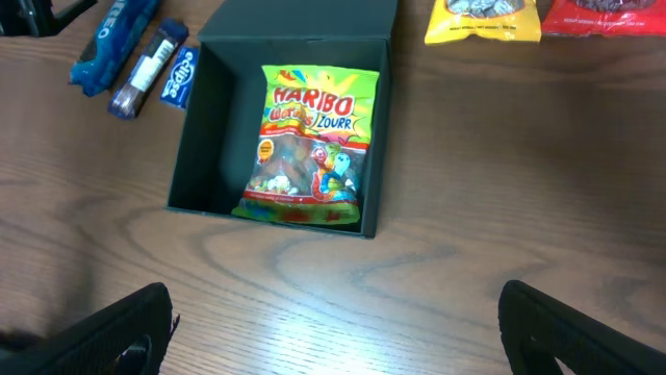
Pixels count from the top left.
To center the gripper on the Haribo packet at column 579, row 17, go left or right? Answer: Right
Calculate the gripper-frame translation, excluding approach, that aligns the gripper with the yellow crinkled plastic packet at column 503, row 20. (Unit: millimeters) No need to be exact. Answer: Right: 173 mm; up: 83 mm
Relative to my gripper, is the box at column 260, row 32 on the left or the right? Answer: Left
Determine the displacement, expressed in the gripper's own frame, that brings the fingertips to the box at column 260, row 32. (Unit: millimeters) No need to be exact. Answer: Left: 71 mm; up: 70 mm; forward: 297 mm
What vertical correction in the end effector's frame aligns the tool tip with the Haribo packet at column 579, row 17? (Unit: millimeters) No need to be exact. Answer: Up: 85 mm
